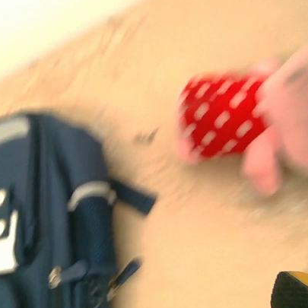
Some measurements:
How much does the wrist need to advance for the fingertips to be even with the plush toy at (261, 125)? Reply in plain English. 163 mm from the fingertips.
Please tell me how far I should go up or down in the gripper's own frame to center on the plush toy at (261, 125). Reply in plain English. The plush toy at (261, 125) is 6 mm up.
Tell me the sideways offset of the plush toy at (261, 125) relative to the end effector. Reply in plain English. Should be 108 mm right.
